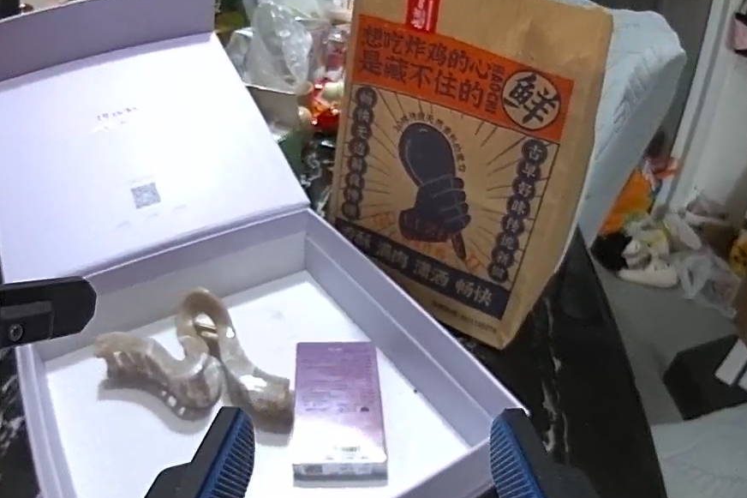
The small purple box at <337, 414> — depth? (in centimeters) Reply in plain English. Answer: Relative to the camera, the small purple box at <337, 414> sits at a depth of 28.7 centimetres.
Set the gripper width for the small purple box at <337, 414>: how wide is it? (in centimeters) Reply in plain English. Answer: To grasp the small purple box at <337, 414>, the gripper must open about 4.8 centimetres.
